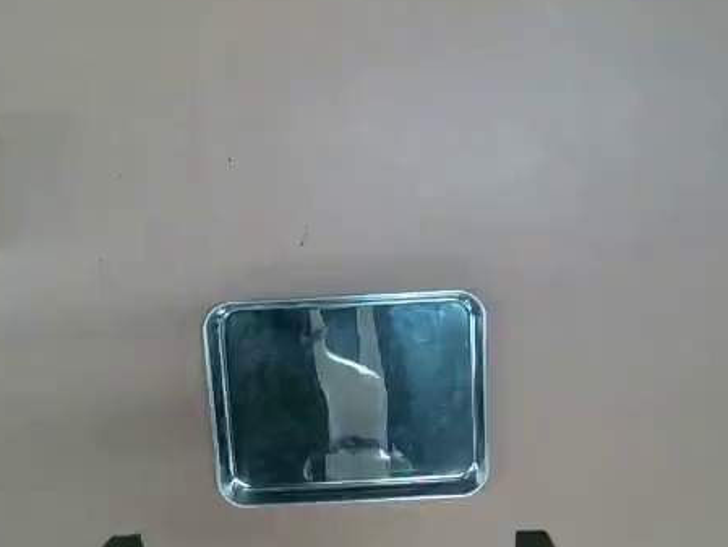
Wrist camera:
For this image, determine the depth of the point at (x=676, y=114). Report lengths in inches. 23.0 in
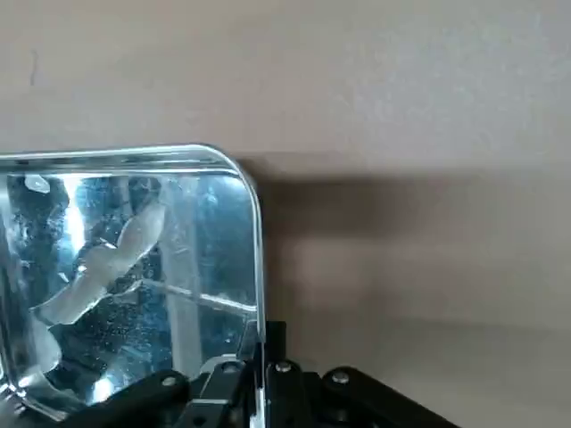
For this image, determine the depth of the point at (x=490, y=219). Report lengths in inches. 5.6 in
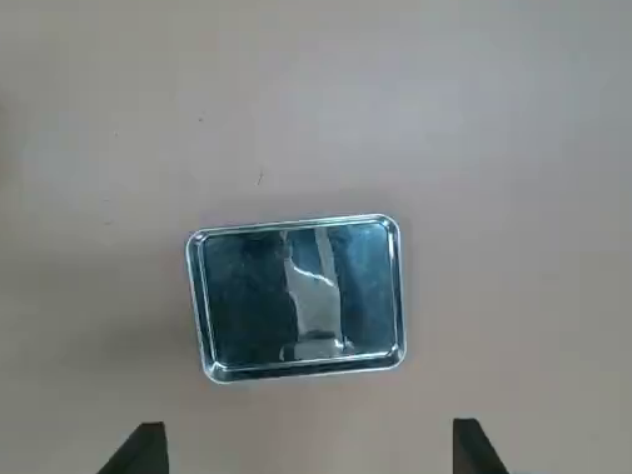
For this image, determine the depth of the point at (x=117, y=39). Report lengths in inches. 23.1 in
